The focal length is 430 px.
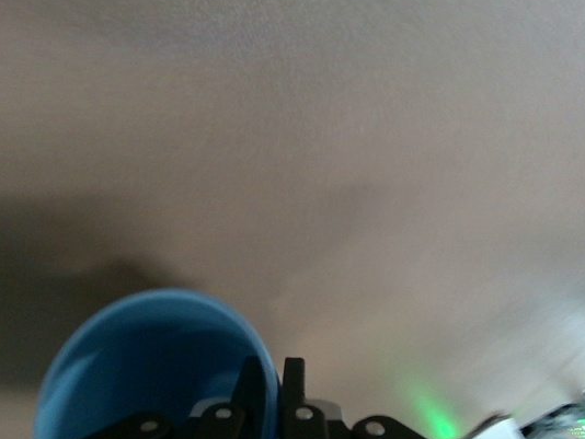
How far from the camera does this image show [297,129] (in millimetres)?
156

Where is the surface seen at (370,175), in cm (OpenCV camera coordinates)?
(3.5, -1.9, 19.0)

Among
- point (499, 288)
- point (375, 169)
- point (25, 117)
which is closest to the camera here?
point (25, 117)

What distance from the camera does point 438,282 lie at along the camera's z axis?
0.290 metres

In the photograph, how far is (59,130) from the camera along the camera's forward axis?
4.69 inches

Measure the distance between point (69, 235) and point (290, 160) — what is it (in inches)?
3.20

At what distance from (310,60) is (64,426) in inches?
5.85

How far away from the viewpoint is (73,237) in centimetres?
14.1

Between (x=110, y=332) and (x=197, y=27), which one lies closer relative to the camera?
(x=197, y=27)

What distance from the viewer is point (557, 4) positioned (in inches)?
7.00

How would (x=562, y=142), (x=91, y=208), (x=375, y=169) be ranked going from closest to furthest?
(x=91, y=208) → (x=375, y=169) → (x=562, y=142)

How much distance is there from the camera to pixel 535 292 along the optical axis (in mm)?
406

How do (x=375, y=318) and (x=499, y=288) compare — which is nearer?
(x=375, y=318)

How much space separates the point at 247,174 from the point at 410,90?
73mm

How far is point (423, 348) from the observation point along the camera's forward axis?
35.7 cm

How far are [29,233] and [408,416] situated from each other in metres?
0.461

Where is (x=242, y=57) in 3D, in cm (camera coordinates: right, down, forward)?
(-1.5, -4.9, 13.0)

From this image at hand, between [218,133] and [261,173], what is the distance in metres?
0.025

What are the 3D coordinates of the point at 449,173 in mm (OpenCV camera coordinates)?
(81, -23, 217)

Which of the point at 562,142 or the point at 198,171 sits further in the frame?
the point at 562,142

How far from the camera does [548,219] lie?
31.1 centimetres

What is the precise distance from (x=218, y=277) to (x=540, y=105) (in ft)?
0.602

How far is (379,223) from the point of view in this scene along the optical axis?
216mm
